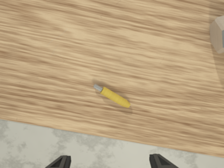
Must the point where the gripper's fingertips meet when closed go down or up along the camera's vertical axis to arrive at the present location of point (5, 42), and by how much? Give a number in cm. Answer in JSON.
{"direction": "up", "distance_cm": 9.4}

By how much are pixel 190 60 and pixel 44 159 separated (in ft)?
0.76

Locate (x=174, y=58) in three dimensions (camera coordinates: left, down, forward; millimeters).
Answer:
(-68, -28, 228)

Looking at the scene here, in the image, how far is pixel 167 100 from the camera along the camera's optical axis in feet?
0.81

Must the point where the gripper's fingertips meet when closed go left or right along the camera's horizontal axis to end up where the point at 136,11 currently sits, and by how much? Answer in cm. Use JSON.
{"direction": "right", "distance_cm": 2.6}

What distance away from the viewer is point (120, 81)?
9.43 inches

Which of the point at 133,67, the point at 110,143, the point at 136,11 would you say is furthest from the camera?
the point at 110,143

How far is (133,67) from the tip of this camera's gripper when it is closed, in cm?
11.8

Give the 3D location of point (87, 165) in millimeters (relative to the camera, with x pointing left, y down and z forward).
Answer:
(34, 114, 291)

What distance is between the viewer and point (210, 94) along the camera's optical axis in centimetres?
24.4

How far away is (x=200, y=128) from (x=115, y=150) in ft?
0.37

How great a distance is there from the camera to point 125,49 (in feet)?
0.74

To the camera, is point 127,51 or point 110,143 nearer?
point 127,51

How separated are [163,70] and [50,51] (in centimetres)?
12.7

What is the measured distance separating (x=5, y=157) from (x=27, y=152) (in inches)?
1.27

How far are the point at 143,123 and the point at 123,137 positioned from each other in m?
0.03

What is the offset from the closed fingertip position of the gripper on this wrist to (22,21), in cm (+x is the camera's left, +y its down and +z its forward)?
(9.1, -11.4, 7.6)

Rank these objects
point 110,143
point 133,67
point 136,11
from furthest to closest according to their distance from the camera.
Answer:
point 110,143 → point 133,67 → point 136,11

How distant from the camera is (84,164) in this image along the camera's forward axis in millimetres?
291

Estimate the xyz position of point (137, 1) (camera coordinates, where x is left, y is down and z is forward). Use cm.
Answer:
(-2.5, -8.2, 20.6)

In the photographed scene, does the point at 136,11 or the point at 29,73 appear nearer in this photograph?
the point at 136,11

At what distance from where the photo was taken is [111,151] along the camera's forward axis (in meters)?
0.28

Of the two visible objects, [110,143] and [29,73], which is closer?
[29,73]

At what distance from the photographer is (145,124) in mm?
262

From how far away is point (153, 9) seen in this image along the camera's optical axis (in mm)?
209

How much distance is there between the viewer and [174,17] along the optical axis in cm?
21.1

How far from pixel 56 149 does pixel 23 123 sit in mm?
56
